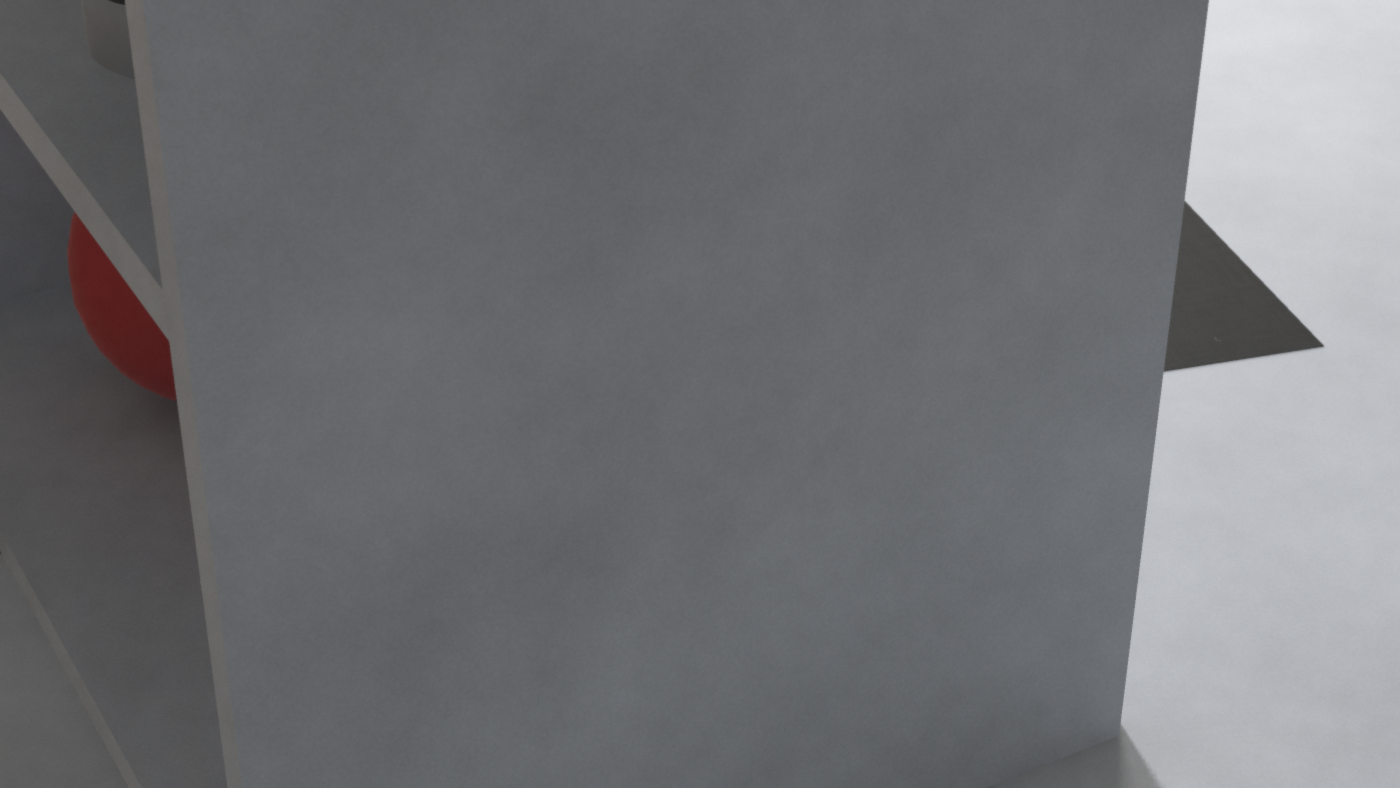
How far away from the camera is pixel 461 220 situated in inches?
16.06

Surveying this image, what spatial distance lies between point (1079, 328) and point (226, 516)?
17.8cm

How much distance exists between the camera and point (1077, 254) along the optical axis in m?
0.484

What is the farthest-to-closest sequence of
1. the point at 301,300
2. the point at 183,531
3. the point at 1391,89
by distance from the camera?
the point at 1391,89
the point at 183,531
the point at 301,300

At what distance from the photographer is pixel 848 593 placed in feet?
1.633

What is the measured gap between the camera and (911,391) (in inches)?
18.86

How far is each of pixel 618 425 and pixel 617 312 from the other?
24 mm

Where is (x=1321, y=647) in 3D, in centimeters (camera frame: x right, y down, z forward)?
(14.9, 6.1, 59.4)

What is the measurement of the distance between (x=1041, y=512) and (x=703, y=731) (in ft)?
0.278

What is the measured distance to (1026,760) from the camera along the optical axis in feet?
1.814

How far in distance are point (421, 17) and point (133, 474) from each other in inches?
11.09

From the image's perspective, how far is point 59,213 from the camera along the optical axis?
2.316 ft

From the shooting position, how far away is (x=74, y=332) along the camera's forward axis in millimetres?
696

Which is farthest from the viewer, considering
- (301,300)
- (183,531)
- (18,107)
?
(183,531)

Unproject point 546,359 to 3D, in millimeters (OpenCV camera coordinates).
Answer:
(-27, -6, 431)

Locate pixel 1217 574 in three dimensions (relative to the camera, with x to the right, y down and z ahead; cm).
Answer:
(12.9, 4.5, 61.8)

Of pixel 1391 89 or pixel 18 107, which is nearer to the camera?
pixel 18 107

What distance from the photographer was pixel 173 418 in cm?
65.8

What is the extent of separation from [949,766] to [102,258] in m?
0.249

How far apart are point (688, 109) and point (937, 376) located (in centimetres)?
8.9

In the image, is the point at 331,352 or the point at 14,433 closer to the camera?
the point at 331,352

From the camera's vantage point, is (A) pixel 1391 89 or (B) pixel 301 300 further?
(A) pixel 1391 89

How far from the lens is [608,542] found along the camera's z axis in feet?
1.505
